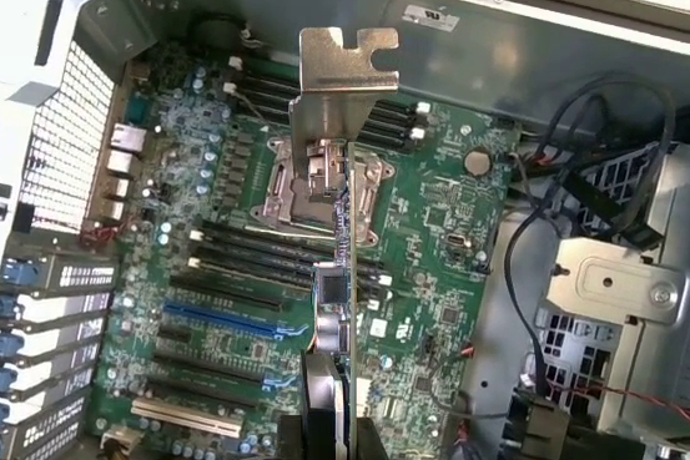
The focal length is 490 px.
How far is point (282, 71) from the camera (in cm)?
38.5
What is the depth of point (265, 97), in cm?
38.4
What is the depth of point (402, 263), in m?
0.390
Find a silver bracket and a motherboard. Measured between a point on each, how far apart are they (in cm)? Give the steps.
Silver bracket: at (603, 282), depth ~ 31.2 cm
Motherboard: at (222, 238), depth ~ 38.3 cm
Gap in the image plane ~ 25.5 cm
Depth gap = 38.3 - 31.2 = 7.1 cm
Distance = sqrt(gap in the image plane**2 + depth gap**2) = sqrt(25.5**2 + 7.1**2) = 26.5 cm
